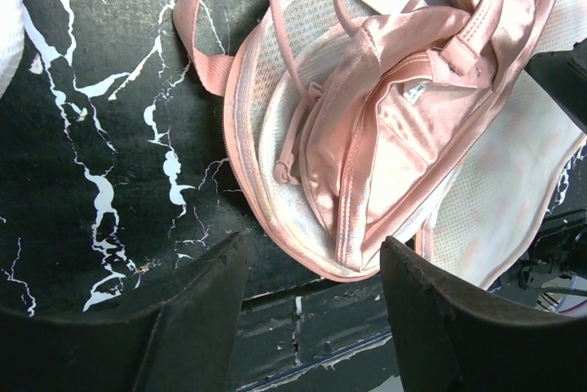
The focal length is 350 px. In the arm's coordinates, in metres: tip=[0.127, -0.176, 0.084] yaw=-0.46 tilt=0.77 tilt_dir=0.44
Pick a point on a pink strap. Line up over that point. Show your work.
Pink strap: pixel (213, 65)
Where the gripper would land: (271, 213)
Gap right in the image ≈ -0.019 m
Gap up in the image ≈ 0.072 m
Image right, in the arm's axes = (cos(yaw), sin(yaw)) = (cos(-0.46), sin(-0.46)) = (0.896, -0.444)
Image up, in the arm's axes = (-sin(yaw), cos(yaw)) = (0.444, 0.896)
Move = gap right × image right + gap up × image up = -0.019 × (0.896, -0.444) + 0.072 × (0.444, 0.896) = (0.015, 0.073) m
Goal = tip + move = (0.127, -0.176) + (0.015, 0.073) = (0.142, -0.103) m
Distance to move = √(0.015² + 0.073²) = 0.075 m
Already lined up (within 0.02 m)? 0.075 ≥ 0.02, so no
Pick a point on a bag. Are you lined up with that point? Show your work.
Bag: pixel (368, 112)
Where the gripper would land: (271, 213)
Gap right in the image ≈ 0.056 m
Gap up in the image ≈ 0.050 m
Image right, in the arm's axes = (cos(yaw), sin(yaw)) = (cos(-0.46), sin(-0.46)) = (0.896, -0.444)
Image up, in the arm's axes = (-sin(yaw), cos(yaw)) = (0.444, 0.896)
Move = gap right × image right + gap up × image up = 0.056 × (0.896, -0.444) + 0.050 × (0.444, 0.896) = (0.072, 0.020) m
Goal = tip + move = (0.127, -0.176) + (0.072, 0.020) = (0.199, -0.156) m
Distance to move = √(0.072² + 0.020²) = 0.075 m
Lined up (within 0.02 m)? 0.075 ≥ 0.02, so no
